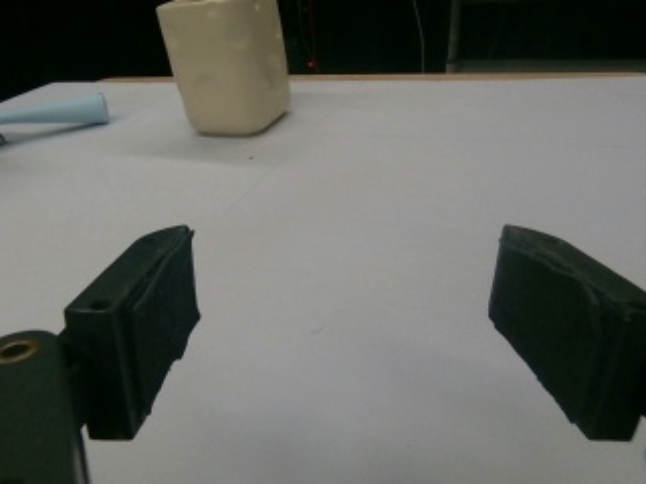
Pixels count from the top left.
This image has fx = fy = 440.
depth to the surface at (594, 196): 25.0 centimetres
distance camera to the surface at (239, 317): 19.8 centimetres
3D distance between the surface at (562, 152) and the surface at (47, 295): 32.6 centimetres
the surface at (507, 150) observed depth: 30.7 centimetres
